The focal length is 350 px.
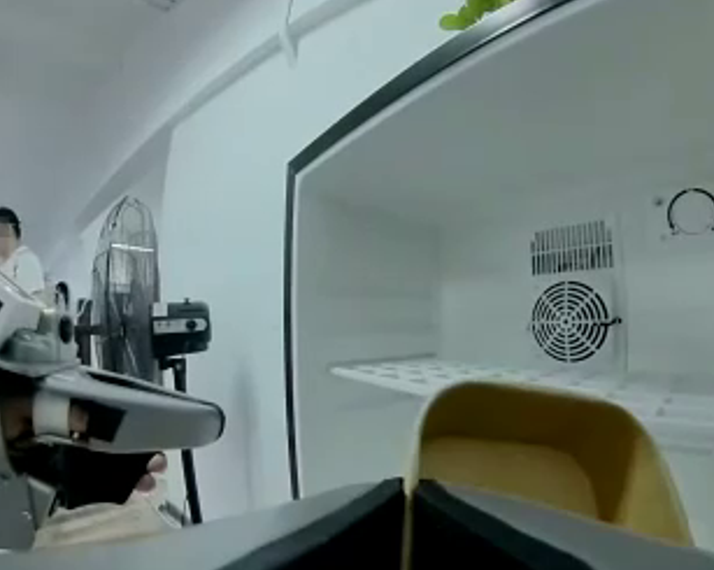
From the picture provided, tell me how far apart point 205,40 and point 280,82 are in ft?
2.40

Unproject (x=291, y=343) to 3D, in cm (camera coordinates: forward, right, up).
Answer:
(34.2, -6.5, -5.7)

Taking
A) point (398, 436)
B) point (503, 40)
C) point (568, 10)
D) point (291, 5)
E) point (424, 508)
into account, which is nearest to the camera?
point (424, 508)

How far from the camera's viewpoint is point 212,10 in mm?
1569

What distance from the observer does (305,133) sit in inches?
43.96

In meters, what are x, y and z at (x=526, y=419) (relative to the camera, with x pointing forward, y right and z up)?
(0.127, 0.069, -0.056)

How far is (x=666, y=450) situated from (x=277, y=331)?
3.393 ft

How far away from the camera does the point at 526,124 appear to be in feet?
0.71

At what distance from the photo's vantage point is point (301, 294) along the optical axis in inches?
13.52

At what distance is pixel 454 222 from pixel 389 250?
0.09 m

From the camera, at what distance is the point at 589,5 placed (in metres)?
0.12

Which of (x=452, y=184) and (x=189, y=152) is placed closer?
(x=452, y=184)

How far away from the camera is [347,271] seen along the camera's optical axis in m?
0.37

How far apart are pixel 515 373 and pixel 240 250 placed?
3.835 ft

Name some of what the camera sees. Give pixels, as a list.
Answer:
- fan (129, 280)

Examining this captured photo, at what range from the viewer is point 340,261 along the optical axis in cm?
37.0

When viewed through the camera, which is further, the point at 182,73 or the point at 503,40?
the point at 182,73

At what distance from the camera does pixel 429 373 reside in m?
0.31
